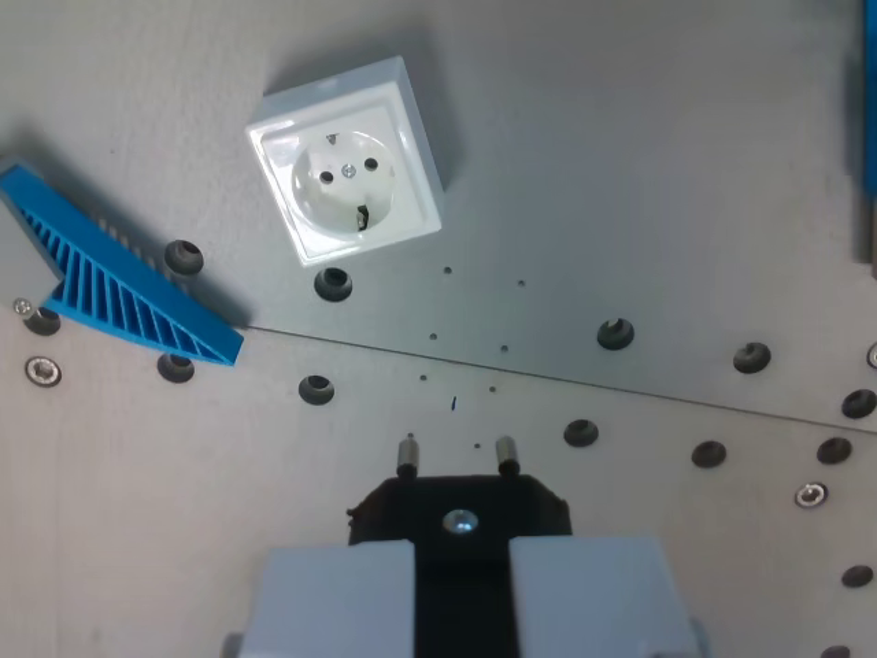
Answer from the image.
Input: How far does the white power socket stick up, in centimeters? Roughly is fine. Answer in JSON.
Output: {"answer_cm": 5}
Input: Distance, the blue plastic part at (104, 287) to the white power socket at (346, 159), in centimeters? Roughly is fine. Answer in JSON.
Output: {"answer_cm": 12}
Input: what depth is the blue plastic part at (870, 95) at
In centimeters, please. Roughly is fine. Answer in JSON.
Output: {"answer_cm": 35}
